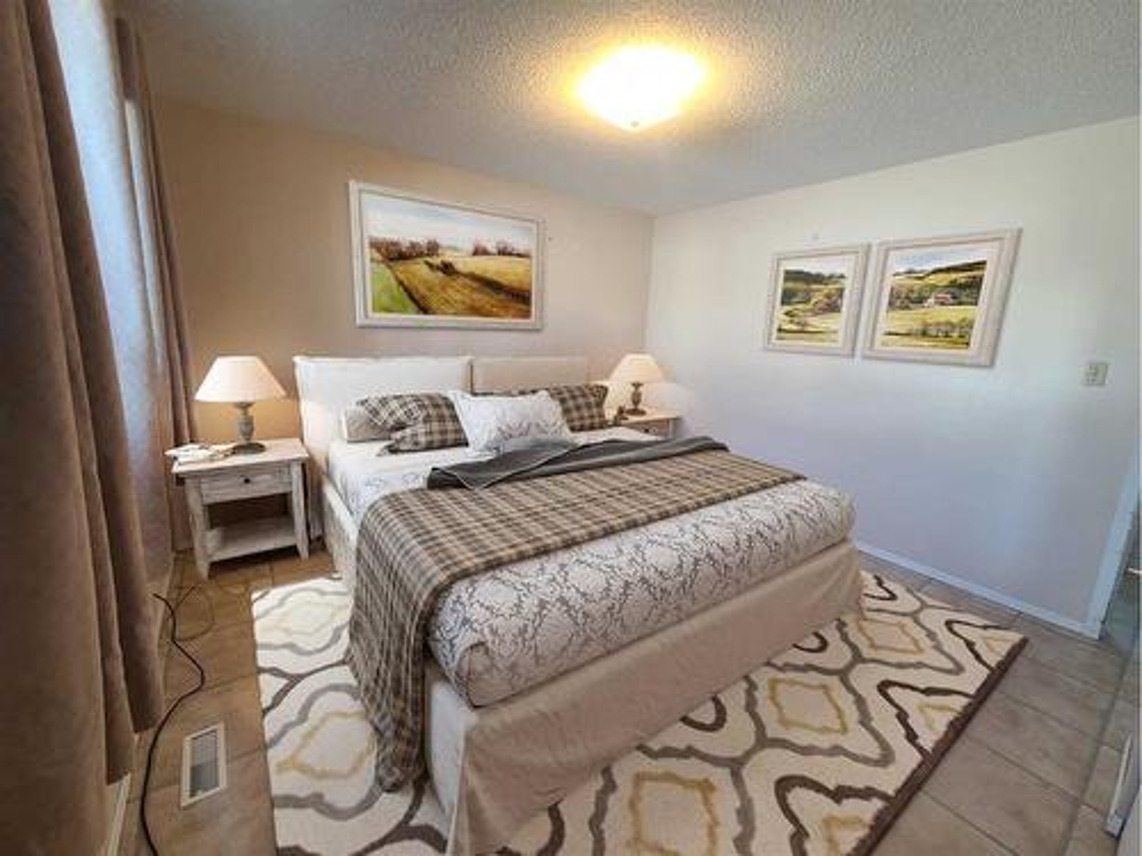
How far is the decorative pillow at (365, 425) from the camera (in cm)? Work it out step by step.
Endpoints: (341, 433), (391, 433)
True size ≈ 26.7 cm
Size in the image = 391 - 341 = 50 px
Focal length ≈ 470 px
Distance from the camera = focal length * true size / size in the image = 470 * 26.7 / 50 = 251.0 cm
